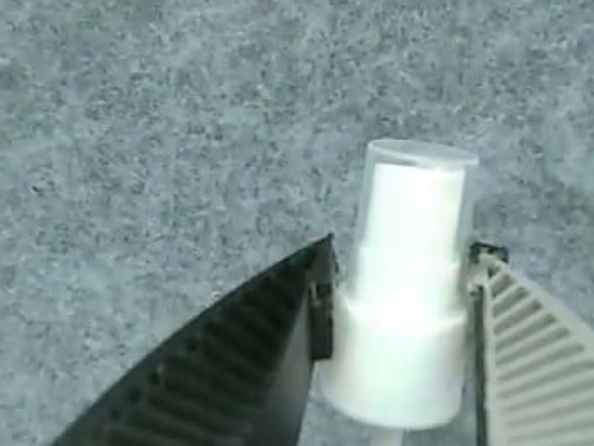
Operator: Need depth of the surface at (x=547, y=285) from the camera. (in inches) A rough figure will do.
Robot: 6 in
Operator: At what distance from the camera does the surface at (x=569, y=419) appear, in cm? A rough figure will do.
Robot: 9 cm
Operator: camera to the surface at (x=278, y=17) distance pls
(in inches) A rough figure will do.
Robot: 6 in
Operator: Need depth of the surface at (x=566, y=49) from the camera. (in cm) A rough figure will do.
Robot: 14 cm
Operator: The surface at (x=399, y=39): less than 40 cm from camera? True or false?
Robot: true
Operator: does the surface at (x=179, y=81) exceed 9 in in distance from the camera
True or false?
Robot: false
